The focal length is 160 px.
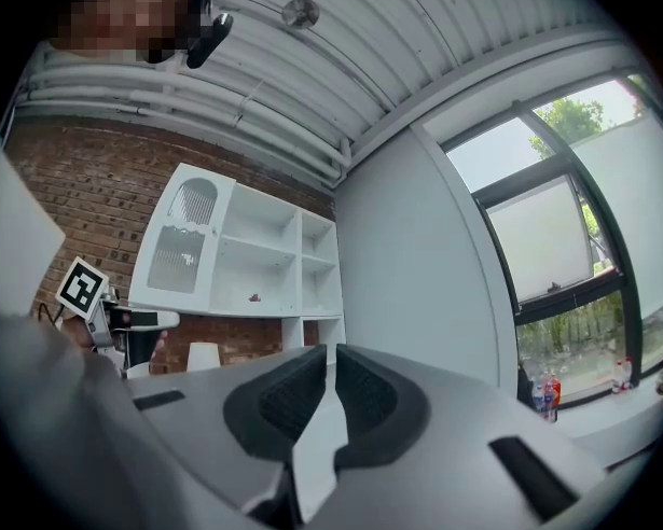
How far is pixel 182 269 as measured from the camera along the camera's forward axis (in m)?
0.492

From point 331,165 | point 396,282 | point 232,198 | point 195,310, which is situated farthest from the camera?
point 331,165

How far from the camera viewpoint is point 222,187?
2.182ft

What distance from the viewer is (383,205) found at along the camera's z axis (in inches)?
48.97

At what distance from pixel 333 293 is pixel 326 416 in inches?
27.11

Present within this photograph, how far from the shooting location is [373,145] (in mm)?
1355

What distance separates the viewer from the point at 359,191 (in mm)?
1479

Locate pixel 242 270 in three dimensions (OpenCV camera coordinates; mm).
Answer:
(-512, 34, 864)

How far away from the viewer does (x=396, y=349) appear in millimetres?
939

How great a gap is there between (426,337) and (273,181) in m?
1.657

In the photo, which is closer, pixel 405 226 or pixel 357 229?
pixel 405 226

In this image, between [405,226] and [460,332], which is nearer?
[460,332]

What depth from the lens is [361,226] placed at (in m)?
1.374

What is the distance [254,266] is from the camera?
92.4cm

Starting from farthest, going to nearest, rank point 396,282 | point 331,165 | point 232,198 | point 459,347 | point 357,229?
1. point 331,165
2. point 357,229
3. point 396,282
4. point 232,198
5. point 459,347

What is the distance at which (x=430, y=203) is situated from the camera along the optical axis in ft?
3.111

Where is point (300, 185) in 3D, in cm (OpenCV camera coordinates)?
(-31.3, -79.3, 151.9)

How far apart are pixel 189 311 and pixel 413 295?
1.158m

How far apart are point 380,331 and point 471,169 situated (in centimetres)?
152.6

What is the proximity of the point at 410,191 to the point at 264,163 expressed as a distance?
1.288 meters

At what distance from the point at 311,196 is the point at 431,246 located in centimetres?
121.3

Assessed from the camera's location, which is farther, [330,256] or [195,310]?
[330,256]

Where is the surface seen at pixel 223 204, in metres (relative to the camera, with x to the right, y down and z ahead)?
(-0.501, -0.283, 0.651)
